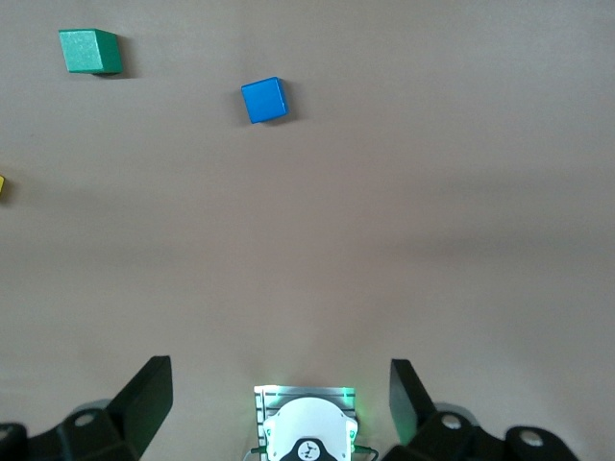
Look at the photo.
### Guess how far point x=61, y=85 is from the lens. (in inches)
Approximately 21.0 in

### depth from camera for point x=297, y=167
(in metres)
Approximately 0.566 m

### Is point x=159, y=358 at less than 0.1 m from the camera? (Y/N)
N

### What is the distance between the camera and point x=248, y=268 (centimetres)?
Approximately 62.8 cm

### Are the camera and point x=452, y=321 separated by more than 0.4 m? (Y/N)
Y

